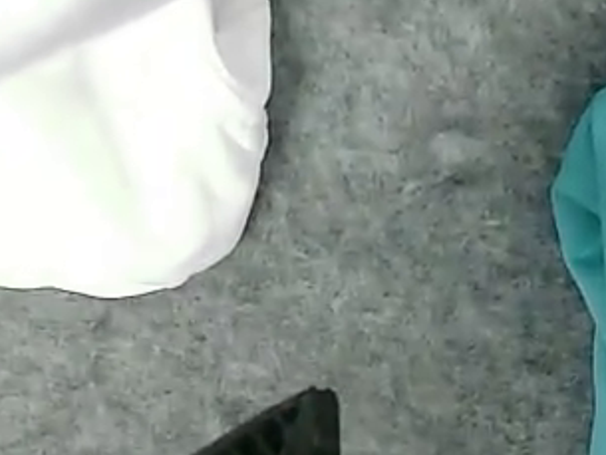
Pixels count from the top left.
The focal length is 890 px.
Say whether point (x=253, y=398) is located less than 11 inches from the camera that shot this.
yes
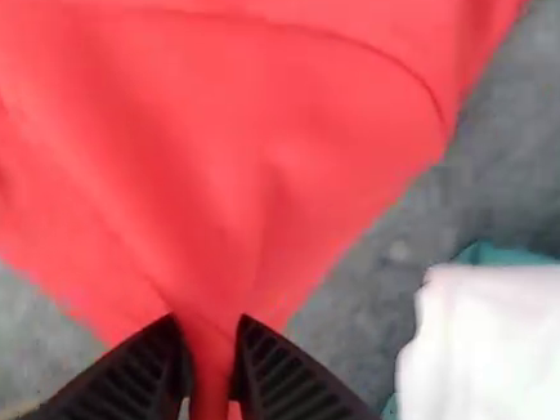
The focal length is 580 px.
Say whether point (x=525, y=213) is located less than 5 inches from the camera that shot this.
no
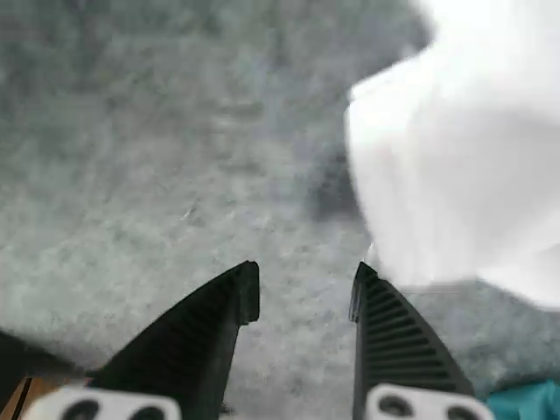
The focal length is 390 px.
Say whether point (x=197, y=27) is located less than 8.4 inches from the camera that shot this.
yes
